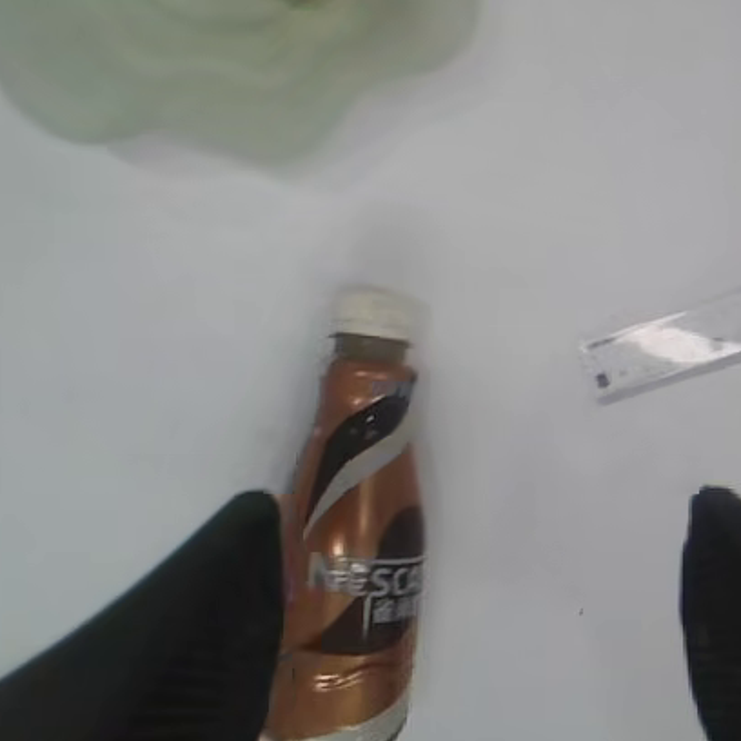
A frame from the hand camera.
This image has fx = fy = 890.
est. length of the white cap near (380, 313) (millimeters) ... 29
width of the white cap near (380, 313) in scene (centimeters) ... 2
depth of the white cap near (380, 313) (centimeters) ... 33
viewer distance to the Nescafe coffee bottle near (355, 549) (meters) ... 0.31
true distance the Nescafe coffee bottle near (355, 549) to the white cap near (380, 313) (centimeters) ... 8
